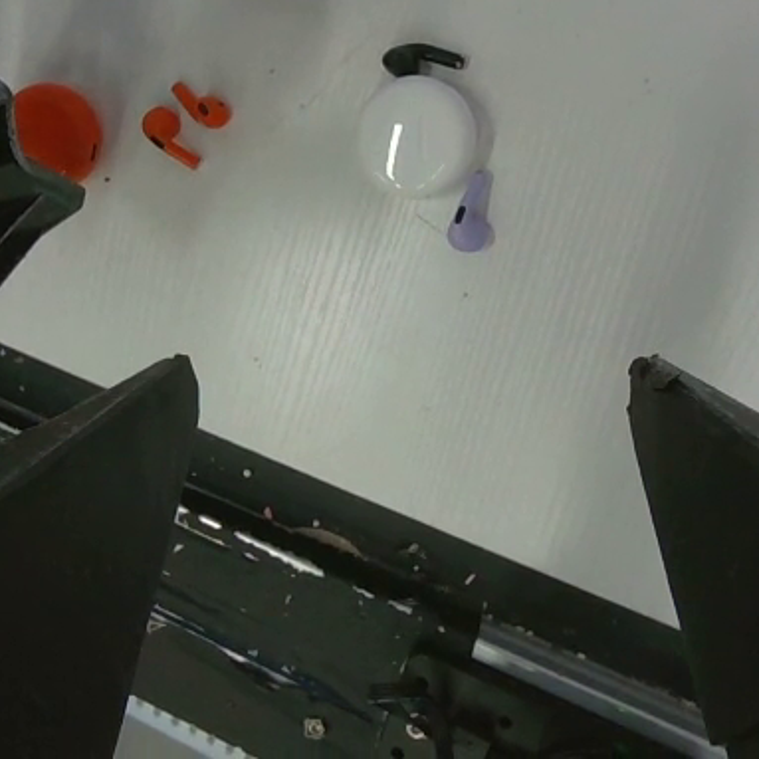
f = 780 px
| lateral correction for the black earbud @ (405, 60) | left by 3 mm |
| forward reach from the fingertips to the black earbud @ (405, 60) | 185 mm |
